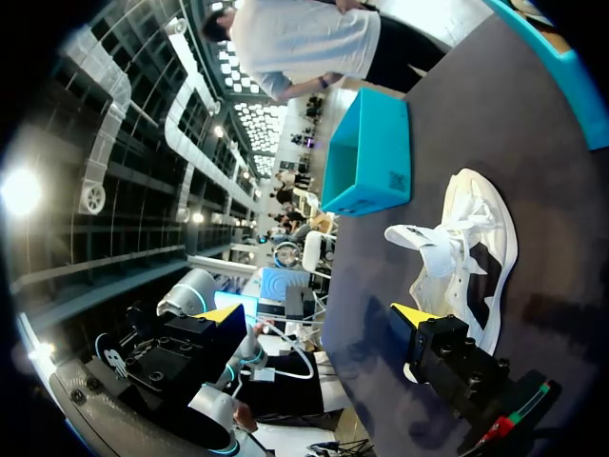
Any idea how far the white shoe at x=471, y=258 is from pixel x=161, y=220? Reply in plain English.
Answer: ~665cm
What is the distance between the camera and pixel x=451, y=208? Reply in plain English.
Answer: Pixel x=451, y=208 sits about 22cm away.
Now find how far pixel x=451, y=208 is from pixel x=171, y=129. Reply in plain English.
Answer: Approximately 607cm.
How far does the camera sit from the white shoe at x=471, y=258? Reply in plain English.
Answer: It's about 17cm away.
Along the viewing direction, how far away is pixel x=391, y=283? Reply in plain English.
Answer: Maybe 46cm.
